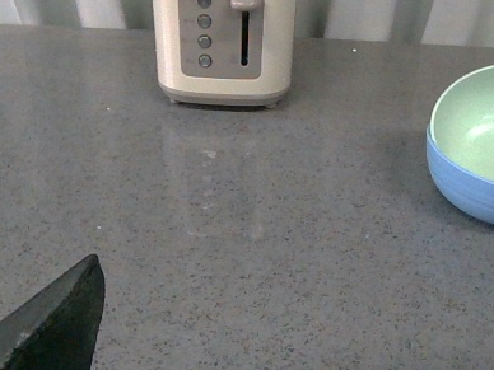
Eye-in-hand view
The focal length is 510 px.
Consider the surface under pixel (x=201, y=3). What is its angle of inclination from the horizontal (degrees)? 89
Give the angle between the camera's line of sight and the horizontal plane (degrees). 33
